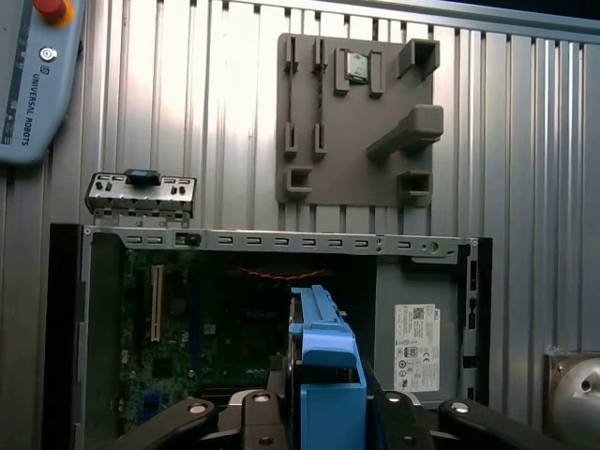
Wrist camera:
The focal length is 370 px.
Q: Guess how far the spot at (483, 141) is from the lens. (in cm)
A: 51.6cm
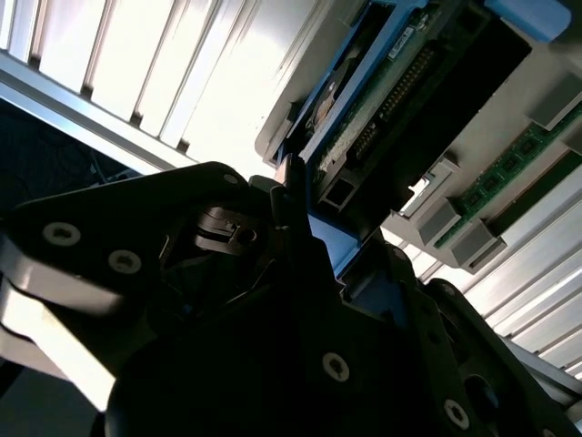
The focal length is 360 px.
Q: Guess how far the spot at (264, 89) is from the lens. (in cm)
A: 25.7cm
